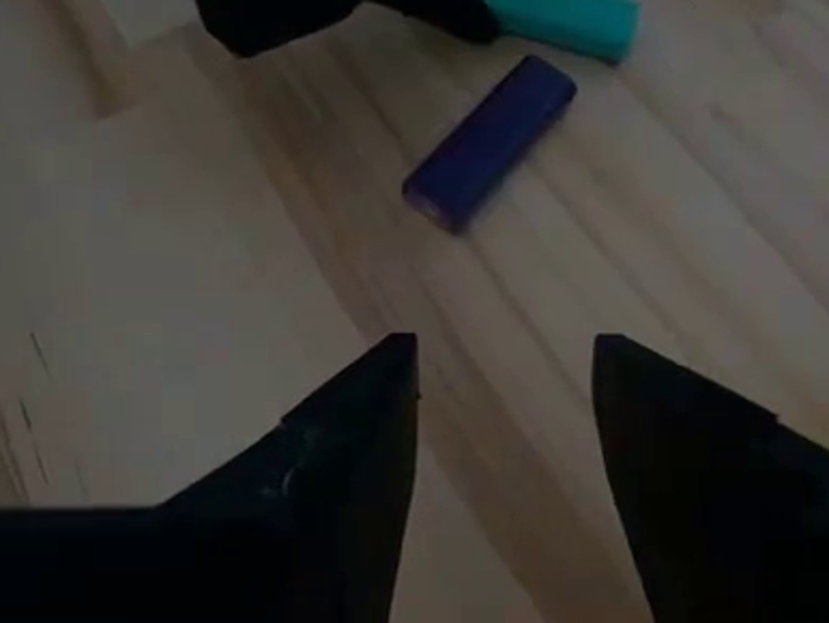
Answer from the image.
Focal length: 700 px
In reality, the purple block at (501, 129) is 25 mm wide.
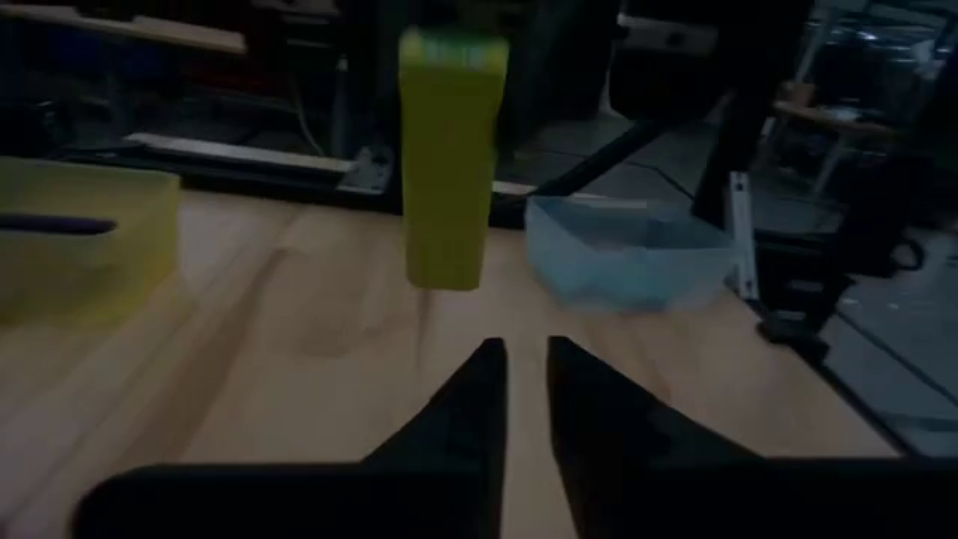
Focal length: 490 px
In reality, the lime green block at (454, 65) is 23 mm wide.
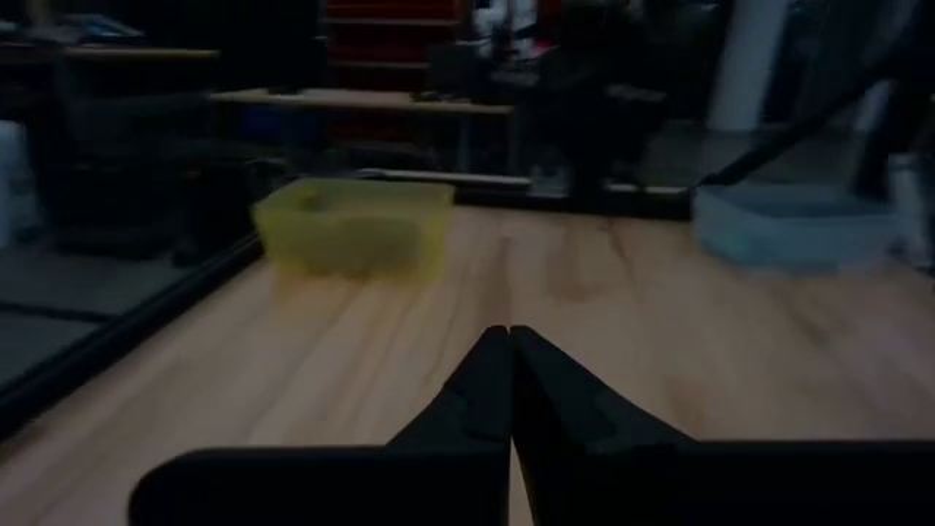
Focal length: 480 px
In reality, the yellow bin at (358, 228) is 179 mm wide.
